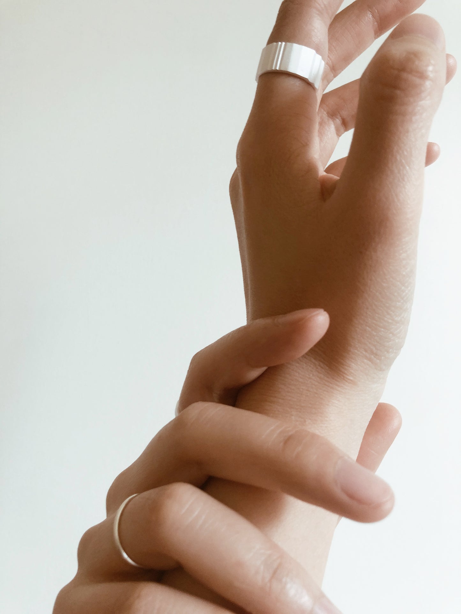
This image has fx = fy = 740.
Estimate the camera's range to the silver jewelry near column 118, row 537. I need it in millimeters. 206 millimeters.
